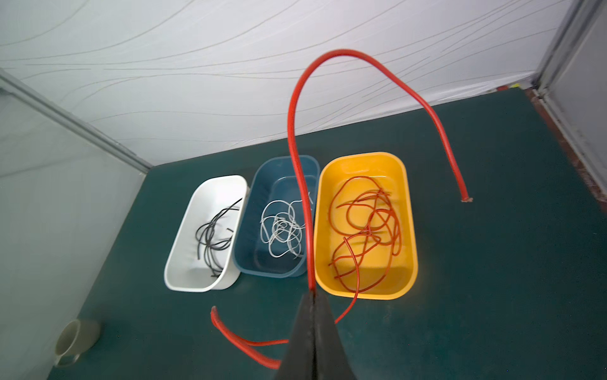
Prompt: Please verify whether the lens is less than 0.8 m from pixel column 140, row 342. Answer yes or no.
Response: Yes

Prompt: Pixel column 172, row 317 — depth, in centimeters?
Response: 47.0 cm

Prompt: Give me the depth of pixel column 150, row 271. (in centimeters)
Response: 55.6 cm

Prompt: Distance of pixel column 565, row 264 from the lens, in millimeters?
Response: 302 mm

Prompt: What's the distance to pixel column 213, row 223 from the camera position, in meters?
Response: 0.549 m

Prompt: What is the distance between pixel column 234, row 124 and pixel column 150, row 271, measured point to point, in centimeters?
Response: 42.9 cm

